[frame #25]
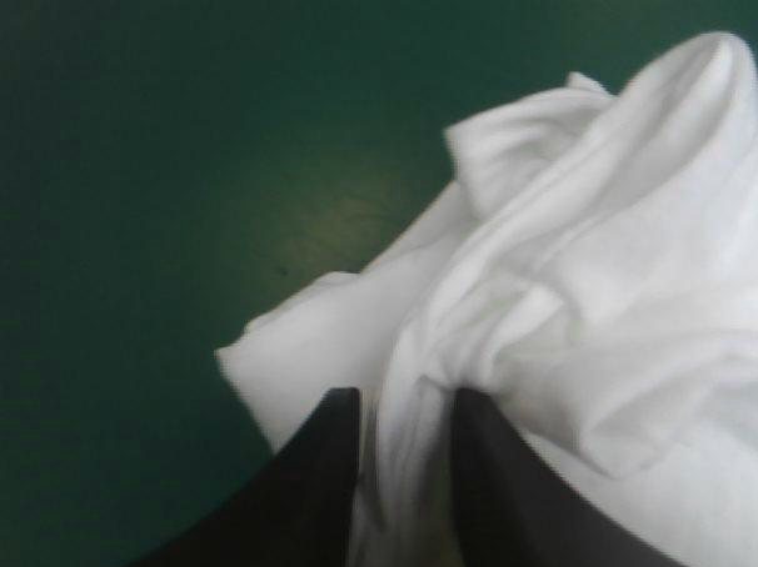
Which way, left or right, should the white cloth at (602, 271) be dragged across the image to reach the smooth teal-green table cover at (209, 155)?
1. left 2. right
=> 1. left
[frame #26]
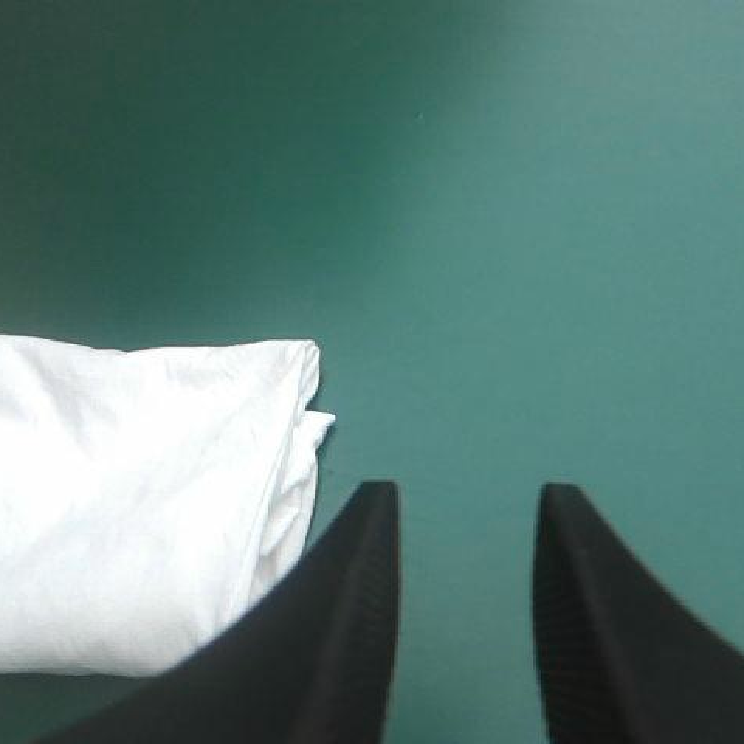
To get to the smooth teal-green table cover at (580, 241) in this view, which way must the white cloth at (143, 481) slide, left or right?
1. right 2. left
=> 1. right
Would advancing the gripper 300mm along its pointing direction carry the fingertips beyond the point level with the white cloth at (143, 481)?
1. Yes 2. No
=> 1. Yes
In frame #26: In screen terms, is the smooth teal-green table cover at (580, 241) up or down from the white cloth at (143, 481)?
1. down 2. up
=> 2. up
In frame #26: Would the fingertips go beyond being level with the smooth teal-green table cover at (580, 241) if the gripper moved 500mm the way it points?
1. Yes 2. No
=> 1. Yes
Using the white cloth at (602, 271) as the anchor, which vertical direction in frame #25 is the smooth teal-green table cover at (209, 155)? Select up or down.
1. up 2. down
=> 1. up
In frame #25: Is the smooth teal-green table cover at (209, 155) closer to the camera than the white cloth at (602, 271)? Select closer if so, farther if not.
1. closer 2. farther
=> 2. farther
